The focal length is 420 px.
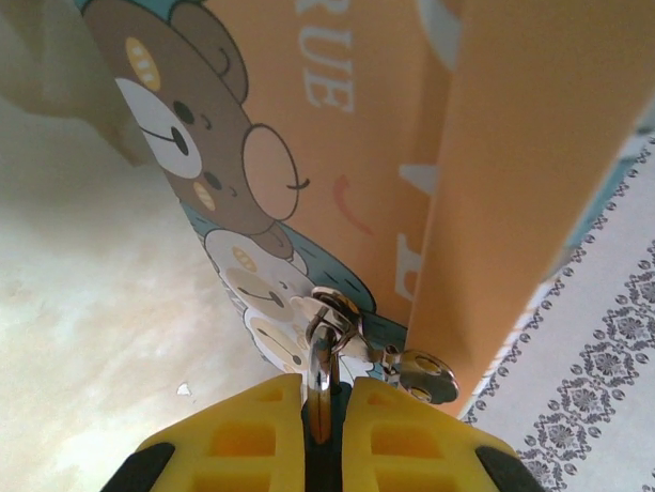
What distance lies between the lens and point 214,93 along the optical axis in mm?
68

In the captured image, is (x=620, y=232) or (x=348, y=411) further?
(x=620, y=232)

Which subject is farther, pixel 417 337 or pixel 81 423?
pixel 81 423

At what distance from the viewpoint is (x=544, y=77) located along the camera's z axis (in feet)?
0.13

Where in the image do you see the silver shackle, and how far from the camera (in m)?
[321, 359], 0.082 m

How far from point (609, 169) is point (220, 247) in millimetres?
88

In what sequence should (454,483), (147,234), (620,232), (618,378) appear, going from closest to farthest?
(454,483) < (147,234) < (618,378) < (620,232)

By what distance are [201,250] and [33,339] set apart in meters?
0.05

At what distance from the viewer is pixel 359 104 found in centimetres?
5.4

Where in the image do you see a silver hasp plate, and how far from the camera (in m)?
[426, 373], 0.088 m

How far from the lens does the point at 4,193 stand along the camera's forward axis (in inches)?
3.27

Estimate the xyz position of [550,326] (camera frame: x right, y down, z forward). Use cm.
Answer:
(33.0, 11.9, 62.2)

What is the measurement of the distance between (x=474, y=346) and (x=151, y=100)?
0.07 metres

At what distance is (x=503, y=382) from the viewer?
62.2 cm

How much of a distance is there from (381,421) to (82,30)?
0.09 m

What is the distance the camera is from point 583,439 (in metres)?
0.57

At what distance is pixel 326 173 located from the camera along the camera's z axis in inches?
2.62

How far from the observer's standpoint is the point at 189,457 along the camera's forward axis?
0.06 m

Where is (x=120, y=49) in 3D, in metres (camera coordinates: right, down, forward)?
(-0.037, -0.035, 0.074)
